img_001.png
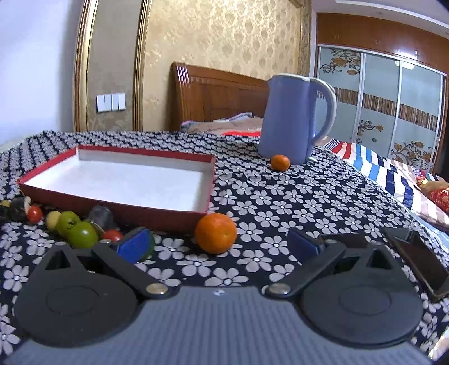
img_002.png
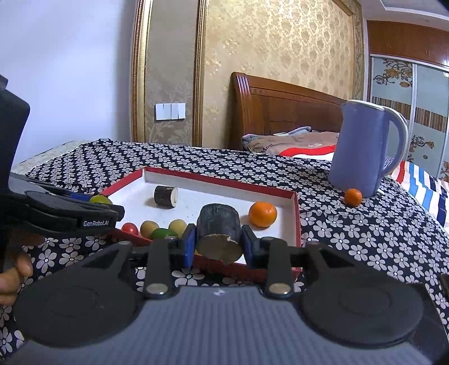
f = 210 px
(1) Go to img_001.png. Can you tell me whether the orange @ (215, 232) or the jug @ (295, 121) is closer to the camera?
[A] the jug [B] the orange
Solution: [B] the orange
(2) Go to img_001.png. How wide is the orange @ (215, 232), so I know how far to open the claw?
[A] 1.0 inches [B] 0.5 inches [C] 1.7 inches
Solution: [C] 1.7 inches
